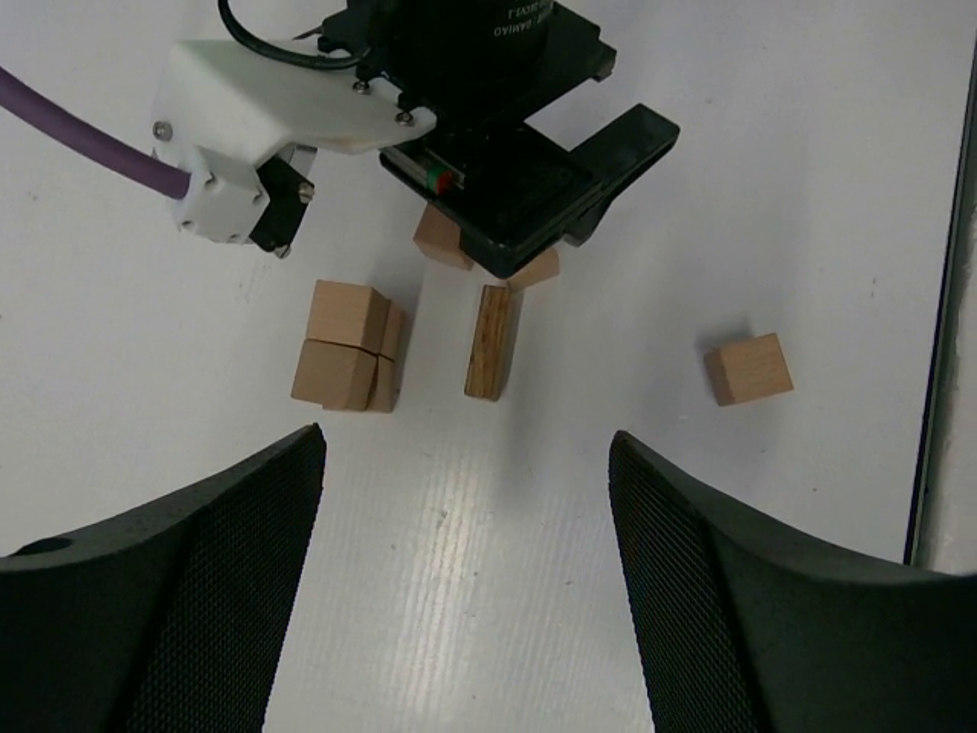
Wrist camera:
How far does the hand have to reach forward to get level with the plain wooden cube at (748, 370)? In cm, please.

10.9cm

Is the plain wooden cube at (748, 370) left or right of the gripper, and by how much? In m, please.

Right 0.135m

